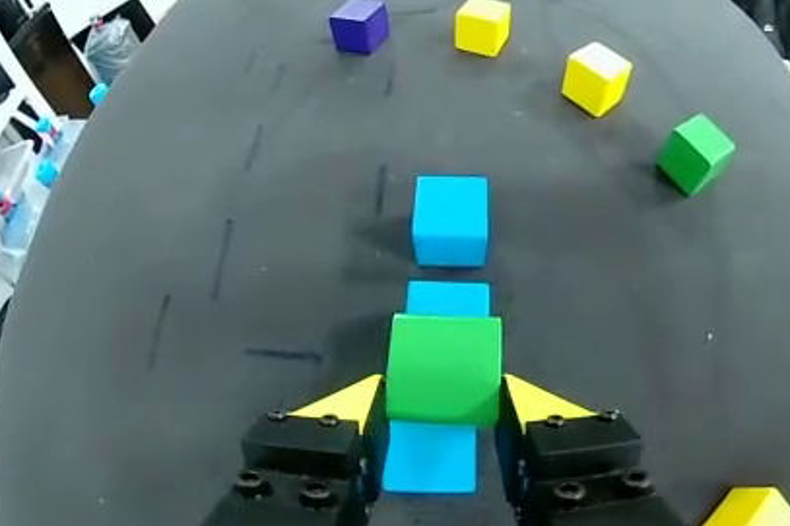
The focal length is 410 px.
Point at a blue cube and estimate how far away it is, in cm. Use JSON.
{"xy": [451, 202], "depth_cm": 16.9}
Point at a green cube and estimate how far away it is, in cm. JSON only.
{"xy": [443, 377], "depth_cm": 9.9}
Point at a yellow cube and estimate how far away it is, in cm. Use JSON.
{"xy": [598, 72], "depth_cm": 21.1}
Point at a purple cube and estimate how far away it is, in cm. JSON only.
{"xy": [360, 22], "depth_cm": 24.9}
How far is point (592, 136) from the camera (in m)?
0.226
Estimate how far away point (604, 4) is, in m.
0.311
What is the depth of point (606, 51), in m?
0.222
